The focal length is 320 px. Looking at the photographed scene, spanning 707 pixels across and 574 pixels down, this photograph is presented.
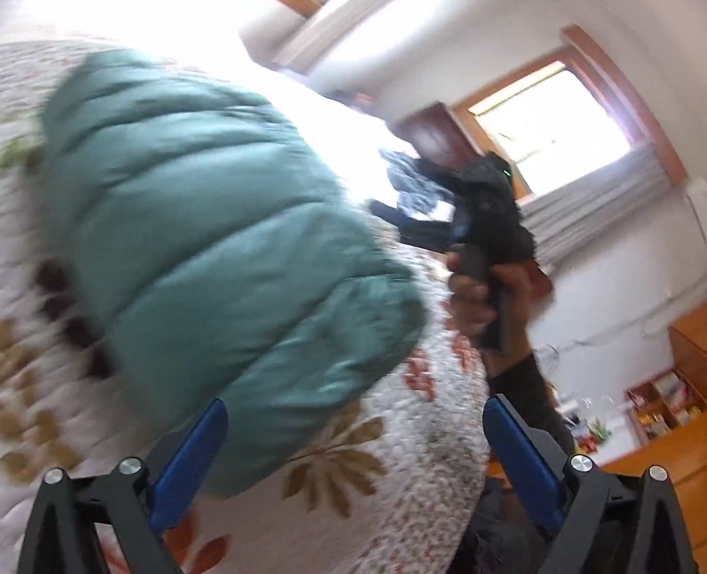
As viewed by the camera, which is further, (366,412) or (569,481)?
(366,412)

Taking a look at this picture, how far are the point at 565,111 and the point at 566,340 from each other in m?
1.89

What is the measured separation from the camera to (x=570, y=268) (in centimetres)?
198.2

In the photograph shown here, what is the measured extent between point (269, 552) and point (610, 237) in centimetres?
261.5

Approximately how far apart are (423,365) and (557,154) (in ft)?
8.20

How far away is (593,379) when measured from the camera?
1926mm

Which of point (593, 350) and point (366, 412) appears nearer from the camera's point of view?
point (366, 412)

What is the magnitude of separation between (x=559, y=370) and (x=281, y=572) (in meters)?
2.63

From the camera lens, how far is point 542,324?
2.15 metres

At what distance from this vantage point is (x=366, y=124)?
203.7 cm

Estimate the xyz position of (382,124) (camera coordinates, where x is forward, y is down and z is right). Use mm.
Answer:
(2259, -1286, 228)

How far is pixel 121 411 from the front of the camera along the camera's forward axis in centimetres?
13.3

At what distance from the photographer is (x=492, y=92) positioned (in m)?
2.10

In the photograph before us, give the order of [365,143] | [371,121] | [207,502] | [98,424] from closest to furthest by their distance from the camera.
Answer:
1. [98,424]
2. [207,502]
3. [365,143]
4. [371,121]

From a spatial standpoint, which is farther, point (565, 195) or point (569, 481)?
point (565, 195)

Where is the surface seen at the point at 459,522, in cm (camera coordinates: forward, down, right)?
(33.3, 32.4, 14.9)

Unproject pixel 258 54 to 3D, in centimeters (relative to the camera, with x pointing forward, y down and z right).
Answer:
(155.1, -148.4, -59.4)

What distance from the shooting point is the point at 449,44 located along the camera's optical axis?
216.7cm

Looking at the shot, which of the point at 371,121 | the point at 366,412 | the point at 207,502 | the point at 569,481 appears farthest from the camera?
the point at 371,121

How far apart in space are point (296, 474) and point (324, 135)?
1.46 metres

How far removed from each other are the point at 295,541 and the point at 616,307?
261.2 cm

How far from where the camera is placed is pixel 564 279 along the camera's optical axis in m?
2.02

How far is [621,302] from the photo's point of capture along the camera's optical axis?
1772 millimetres
